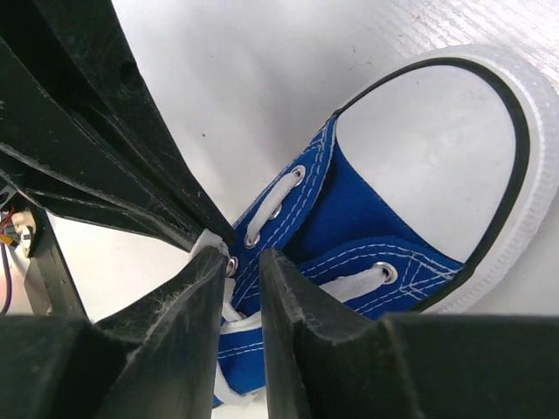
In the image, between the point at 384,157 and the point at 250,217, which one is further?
the point at 250,217

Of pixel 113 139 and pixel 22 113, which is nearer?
pixel 22 113

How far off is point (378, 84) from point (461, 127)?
34mm

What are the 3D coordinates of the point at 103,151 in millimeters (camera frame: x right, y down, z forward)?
(-54, -18, 112)

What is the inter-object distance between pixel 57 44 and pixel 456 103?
0.382 ft

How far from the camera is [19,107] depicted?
0.291ft

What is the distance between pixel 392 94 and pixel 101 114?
0.097 m

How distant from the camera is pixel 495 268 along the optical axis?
0.131 metres

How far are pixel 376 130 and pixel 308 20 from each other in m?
0.093

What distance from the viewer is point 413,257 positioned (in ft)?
0.436

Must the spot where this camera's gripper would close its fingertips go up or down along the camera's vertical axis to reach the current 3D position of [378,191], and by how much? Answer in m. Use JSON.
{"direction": "up", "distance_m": 0.024}

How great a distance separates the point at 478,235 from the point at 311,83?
0.369 ft

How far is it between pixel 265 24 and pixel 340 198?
126mm

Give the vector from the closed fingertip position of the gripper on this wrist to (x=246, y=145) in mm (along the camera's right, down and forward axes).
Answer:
(-4, -56, 78)

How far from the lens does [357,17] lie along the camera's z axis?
0.179 m

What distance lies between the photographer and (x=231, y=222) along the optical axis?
0.238 m

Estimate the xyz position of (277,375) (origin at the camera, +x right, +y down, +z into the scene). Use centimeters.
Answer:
(-0.1, 4.6, 10.4)

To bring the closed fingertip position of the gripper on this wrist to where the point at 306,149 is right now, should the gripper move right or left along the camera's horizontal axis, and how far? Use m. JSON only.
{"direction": "right", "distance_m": 0.026}

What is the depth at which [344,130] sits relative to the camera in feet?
0.470

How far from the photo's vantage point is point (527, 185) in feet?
0.379

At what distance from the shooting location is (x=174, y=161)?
5.16 inches

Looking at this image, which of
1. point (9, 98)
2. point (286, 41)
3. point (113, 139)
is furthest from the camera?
point (286, 41)

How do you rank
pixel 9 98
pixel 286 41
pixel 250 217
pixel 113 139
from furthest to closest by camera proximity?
pixel 286 41, pixel 250 217, pixel 113 139, pixel 9 98

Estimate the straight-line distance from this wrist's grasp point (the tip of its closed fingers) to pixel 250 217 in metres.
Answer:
0.020

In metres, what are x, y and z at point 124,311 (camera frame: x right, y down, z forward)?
(-0.036, 0.023, 0.084)

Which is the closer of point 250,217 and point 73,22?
point 73,22

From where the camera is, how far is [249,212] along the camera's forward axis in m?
0.166
